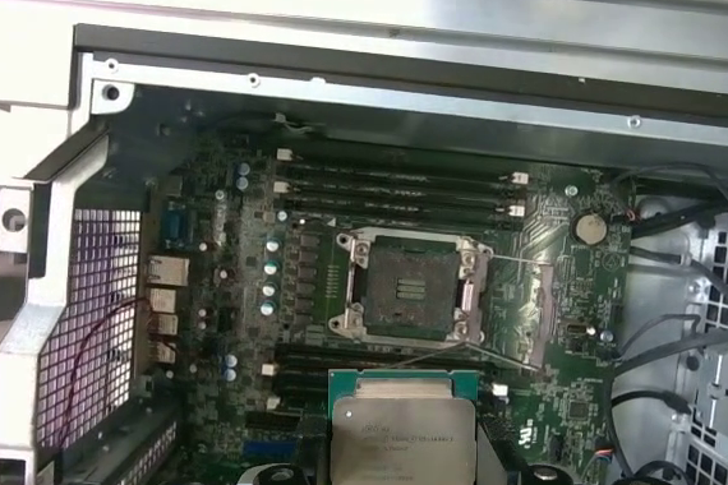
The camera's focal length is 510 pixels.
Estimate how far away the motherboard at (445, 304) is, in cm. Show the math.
Real size ≈ 28.8 cm
Opposite edges: (172, 297), (619, 310)
Size in pixels = √((619 - 172)² + (310 - 297)²) = 447 px
Distance from the camera = focal length · real size / size in pixels = 510 · 28.8 / 447 = 32.9 cm
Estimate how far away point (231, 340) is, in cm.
33.5
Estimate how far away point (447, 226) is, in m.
0.333
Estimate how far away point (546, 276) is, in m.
0.337
